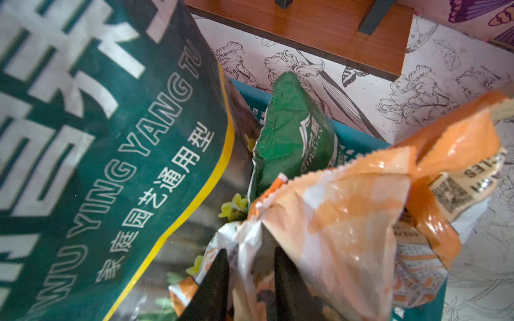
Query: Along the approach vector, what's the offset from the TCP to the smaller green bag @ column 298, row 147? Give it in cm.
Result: 5.3 centimetres
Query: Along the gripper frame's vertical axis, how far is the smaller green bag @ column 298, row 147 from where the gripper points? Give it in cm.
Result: Up: 3.8 centimetres
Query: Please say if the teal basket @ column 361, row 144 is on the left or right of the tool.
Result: Right
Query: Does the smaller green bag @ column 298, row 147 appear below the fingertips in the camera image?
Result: No
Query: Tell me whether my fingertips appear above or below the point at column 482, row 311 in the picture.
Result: Above
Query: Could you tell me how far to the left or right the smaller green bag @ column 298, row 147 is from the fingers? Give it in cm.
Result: Right: 3.1 centimetres
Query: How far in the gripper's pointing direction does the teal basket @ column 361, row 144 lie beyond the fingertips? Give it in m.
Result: 0.113 metres
